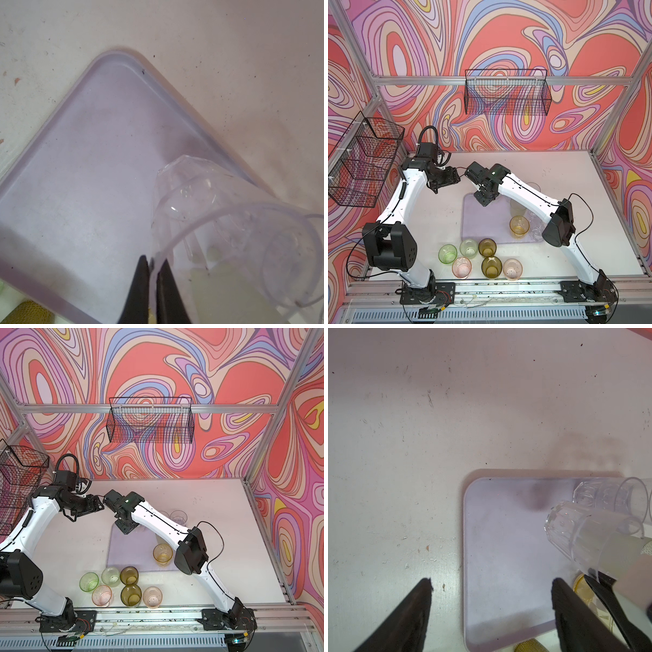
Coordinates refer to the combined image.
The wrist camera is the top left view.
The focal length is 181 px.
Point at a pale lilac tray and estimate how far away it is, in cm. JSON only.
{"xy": [84, 182], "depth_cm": 20.7}
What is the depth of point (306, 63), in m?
0.227
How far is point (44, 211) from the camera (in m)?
0.206
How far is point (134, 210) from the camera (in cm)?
22.0
